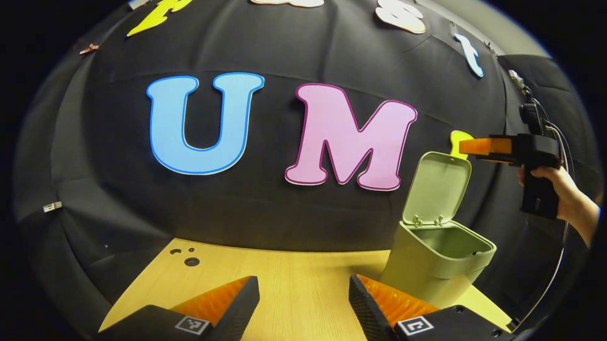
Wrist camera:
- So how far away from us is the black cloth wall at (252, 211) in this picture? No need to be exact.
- 55 centimetres
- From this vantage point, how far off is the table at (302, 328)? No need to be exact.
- 30 centimetres
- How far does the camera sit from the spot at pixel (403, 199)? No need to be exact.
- 58 centimetres
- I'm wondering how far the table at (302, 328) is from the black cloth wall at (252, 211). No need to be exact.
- 39 centimetres
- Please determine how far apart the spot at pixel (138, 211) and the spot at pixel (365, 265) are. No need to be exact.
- 82 centimetres
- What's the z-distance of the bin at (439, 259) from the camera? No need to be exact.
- 23 centimetres
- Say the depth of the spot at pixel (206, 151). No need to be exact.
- 47 centimetres
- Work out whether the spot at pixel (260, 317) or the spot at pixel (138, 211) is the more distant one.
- the spot at pixel (138, 211)
